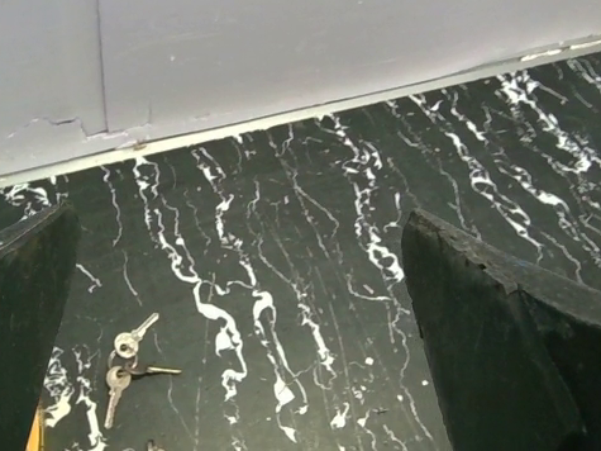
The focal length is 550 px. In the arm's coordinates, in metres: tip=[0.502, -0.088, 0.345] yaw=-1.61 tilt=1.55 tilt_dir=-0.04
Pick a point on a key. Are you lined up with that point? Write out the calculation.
Key: pixel (125, 343)
Spot straight below the gripper: (171, 446)
Offset right in the image ≈ -0.043 m
Offset up in the image ≈ 0.071 m
Image right, in the arm's axes = (cos(yaw), sin(yaw)) = (cos(-1.61), sin(-1.61)) = (-0.039, -0.999)
Image up, in the arm's axes = (-sin(yaw), cos(yaw)) = (0.999, -0.039)
Move = offset right × image right + offset up × image up = -0.043 × (-0.039, -0.999) + 0.071 × (0.999, -0.039) = (0.073, 0.040) m
Target = tip + move = (0.502, -0.088) + (0.073, 0.040) = (0.575, -0.048) m
Distance to move = √(0.073² + 0.040²) = 0.083 m
Lined up (within 0.02 m)? 0.083 ≥ 0.02, so no
